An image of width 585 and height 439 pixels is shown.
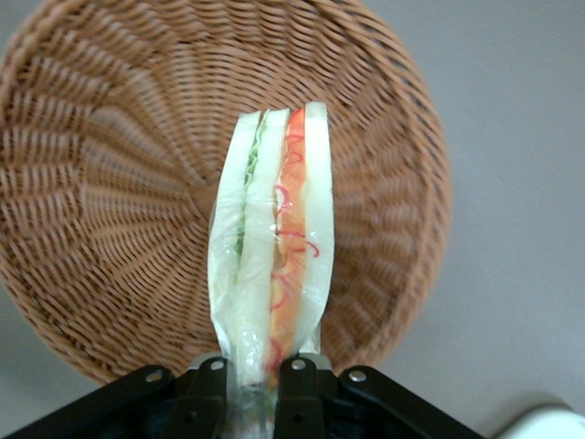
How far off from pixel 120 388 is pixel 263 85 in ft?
0.658

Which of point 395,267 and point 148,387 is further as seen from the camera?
point 395,267

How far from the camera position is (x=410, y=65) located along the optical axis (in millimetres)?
193

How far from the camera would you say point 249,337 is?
4.81 inches

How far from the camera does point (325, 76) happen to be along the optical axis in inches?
9.16

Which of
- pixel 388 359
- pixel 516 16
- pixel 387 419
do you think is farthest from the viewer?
pixel 388 359

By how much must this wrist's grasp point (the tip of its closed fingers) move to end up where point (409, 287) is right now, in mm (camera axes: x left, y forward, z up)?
(-82, 52, 14)

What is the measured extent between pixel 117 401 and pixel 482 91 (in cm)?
27.2

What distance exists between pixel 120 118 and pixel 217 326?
0.194m

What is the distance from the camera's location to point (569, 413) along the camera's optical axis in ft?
0.934

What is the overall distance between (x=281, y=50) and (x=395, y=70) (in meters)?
0.083

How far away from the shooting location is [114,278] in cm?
27.5

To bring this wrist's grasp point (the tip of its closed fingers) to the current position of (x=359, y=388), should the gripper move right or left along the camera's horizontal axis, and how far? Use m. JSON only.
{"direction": "right", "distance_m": 0.031}

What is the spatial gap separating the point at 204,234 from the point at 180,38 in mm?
135

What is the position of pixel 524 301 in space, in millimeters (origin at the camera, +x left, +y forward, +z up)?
(-178, 273, -60)

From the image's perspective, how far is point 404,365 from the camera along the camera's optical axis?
0.945 ft

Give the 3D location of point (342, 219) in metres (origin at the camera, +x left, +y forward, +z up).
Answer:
(-0.034, 0.256, 0.004)

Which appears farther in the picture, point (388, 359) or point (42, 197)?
point (388, 359)

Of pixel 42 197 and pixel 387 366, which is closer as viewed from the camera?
pixel 42 197

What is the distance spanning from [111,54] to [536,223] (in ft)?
1.050

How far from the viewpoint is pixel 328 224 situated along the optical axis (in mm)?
139

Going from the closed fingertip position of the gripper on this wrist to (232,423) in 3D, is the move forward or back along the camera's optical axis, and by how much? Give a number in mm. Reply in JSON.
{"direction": "back", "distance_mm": 50}

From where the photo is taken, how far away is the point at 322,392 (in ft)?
0.352

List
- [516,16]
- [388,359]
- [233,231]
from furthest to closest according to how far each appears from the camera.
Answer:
[388,359] → [516,16] → [233,231]

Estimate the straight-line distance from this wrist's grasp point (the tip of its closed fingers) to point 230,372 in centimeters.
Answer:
4.8

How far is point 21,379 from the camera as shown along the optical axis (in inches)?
12.16

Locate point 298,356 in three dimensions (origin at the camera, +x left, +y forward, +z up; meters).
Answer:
(-0.001, 0.123, -0.046)
